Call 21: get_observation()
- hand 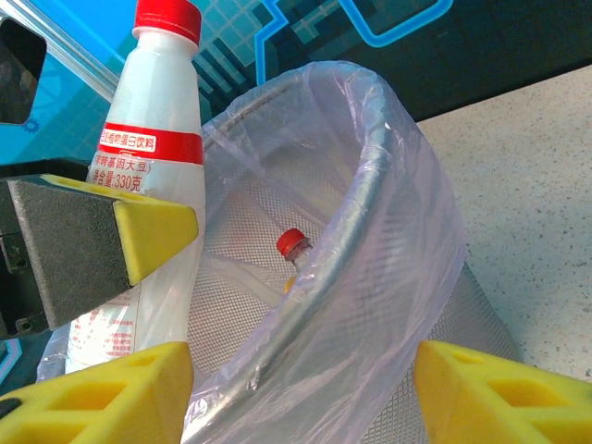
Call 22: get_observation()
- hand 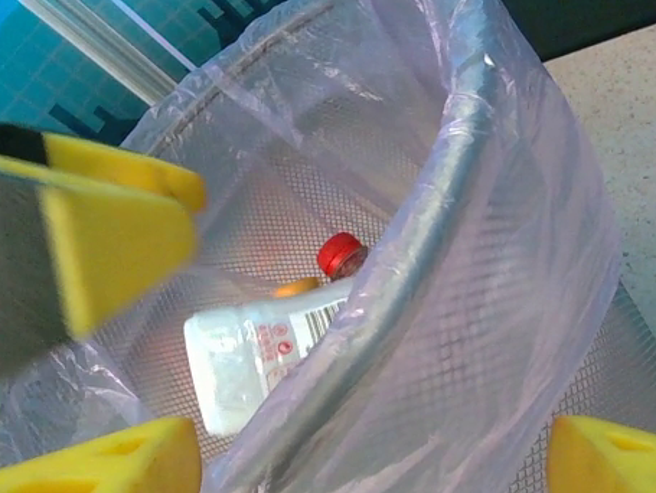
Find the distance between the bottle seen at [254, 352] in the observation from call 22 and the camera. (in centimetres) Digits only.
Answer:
24.0
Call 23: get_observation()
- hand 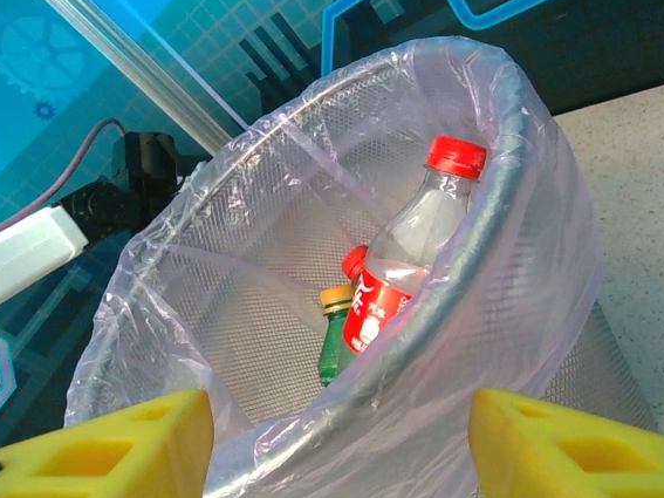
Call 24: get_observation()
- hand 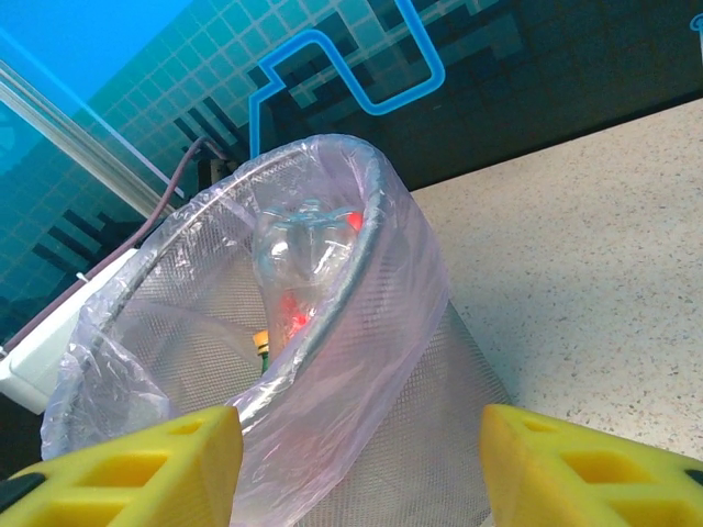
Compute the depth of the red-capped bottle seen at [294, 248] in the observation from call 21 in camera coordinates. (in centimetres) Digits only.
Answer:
35.3
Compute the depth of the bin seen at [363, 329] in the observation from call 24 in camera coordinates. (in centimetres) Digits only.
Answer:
19.3
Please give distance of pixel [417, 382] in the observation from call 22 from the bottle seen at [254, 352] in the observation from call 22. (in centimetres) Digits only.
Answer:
13.7
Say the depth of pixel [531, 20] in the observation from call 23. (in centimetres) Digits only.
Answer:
50.1
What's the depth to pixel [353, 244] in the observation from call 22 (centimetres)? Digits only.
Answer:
34.8
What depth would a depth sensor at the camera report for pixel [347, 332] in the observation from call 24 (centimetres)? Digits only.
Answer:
18.6
